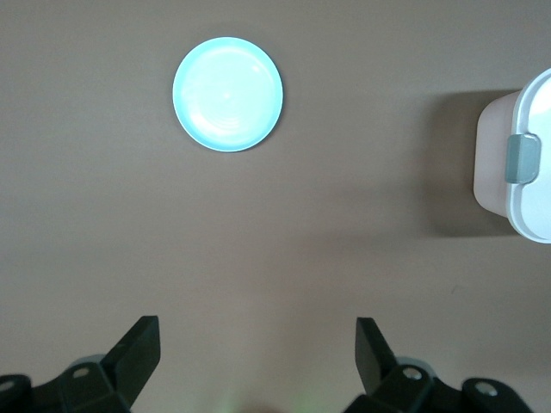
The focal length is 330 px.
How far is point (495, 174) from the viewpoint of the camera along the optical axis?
509 millimetres

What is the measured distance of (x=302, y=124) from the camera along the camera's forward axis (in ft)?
1.903

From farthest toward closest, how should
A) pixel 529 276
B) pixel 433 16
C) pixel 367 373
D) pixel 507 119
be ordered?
pixel 529 276 > pixel 433 16 > pixel 507 119 > pixel 367 373

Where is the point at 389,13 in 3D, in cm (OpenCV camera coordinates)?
(18.5, -32.7, 54.9)

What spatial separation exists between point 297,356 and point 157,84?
56.7 centimetres

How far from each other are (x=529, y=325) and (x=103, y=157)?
2.825ft

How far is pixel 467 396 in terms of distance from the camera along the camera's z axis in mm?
95

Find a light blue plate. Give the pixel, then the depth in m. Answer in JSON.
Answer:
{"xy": [228, 93], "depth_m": 0.565}

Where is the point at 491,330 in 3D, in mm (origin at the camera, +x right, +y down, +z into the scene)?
(414, 235, 643)

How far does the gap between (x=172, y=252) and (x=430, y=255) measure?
480mm

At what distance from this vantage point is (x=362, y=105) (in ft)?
1.882

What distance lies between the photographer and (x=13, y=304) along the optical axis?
0.639m

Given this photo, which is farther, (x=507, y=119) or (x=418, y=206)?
(x=418, y=206)

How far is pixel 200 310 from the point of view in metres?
0.639

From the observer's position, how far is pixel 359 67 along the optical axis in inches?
22.18

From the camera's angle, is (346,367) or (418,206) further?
(346,367)

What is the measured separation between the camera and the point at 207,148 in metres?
0.588

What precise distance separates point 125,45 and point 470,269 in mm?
736
